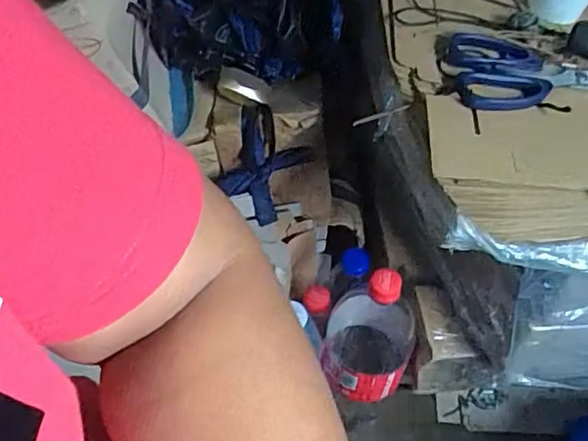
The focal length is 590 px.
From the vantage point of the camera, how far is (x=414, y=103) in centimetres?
46.2

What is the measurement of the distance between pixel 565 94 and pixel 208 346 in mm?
375

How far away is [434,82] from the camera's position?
0.461 m

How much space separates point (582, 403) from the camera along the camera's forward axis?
2.459ft

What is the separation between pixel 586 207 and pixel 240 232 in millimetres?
292

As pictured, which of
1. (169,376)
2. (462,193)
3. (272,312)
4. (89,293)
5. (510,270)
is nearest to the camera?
(89,293)

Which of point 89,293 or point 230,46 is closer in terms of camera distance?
point 89,293

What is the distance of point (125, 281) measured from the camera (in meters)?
0.196

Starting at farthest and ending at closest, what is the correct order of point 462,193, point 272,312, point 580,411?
point 580,411
point 462,193
point 272,312

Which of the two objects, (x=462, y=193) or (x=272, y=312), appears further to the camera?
(x=462, y=193)

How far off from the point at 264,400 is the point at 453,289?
1.477 ft

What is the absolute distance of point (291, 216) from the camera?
2.179 feet

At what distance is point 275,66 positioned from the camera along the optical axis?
59.6cm

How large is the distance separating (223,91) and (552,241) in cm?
33.0

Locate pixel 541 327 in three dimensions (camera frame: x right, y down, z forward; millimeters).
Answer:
(221, 96, 516)

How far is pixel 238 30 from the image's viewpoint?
0.564 m

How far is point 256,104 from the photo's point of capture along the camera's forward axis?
0.577m

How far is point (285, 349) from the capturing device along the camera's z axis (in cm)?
22.4

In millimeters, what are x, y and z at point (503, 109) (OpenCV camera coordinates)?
(163, -86, 445)

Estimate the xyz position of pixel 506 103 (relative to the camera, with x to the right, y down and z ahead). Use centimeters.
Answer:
(16.5, -9.2, 44.6)

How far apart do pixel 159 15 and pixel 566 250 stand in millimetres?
410

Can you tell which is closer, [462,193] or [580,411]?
[462,193]

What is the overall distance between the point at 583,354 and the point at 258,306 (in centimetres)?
43.8
